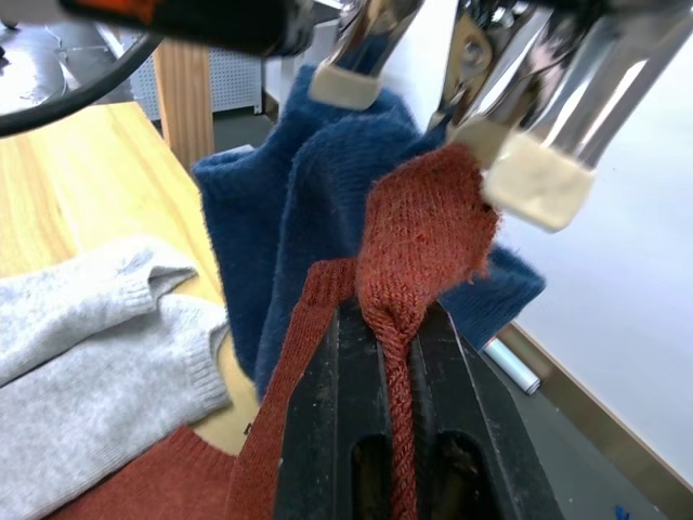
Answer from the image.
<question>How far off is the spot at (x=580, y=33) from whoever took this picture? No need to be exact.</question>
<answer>0.07 m</answer>
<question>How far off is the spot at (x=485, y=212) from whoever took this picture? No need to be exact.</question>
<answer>0.08 m</answer>
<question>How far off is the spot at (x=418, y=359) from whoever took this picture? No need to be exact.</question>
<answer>0.07 m</answer>
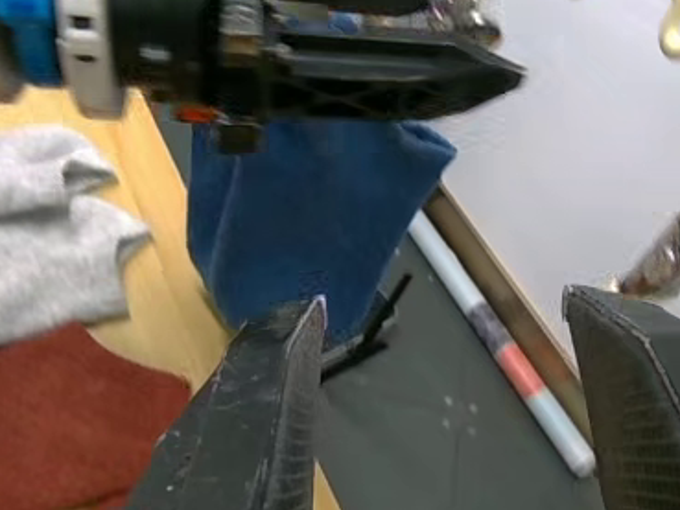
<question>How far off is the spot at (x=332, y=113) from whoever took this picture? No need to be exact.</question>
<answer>0.20 m</answer>
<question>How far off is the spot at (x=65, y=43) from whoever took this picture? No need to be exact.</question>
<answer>0.19 m</answer>
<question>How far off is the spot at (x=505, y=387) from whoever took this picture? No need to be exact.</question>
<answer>1.24 m</answer>
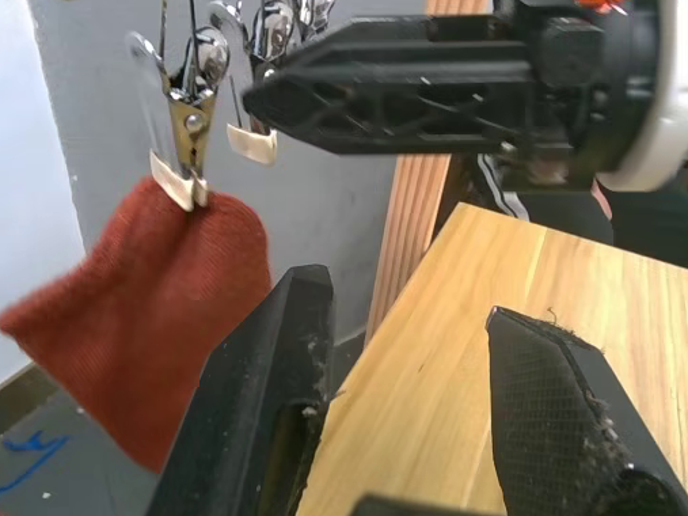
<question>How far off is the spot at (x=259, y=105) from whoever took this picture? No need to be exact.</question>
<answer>0.14 m</answer>
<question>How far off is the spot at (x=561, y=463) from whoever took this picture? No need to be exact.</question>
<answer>0.07 m</answer>
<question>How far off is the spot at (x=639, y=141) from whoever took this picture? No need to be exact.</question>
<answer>0.13 m</answer>
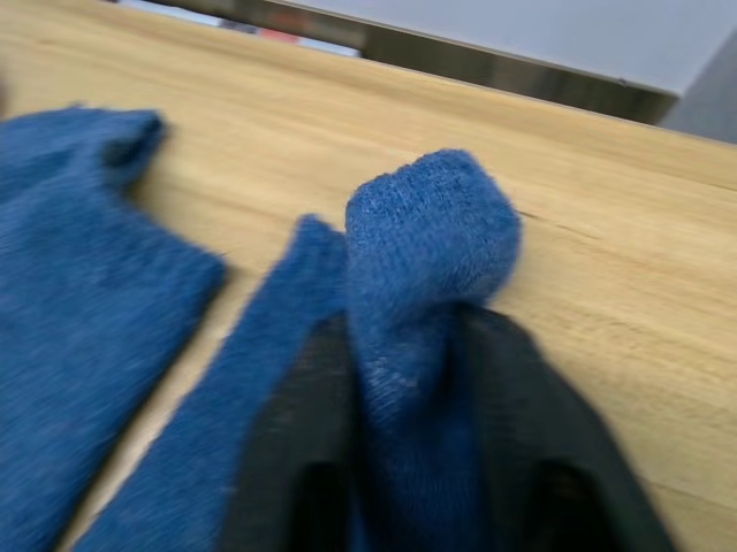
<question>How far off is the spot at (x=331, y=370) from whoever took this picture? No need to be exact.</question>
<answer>0.07 m</answer>
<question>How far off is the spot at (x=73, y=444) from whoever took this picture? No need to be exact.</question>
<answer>0.09 m</answer>
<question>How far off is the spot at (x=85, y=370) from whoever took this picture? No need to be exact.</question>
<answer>0.10 m</answer>
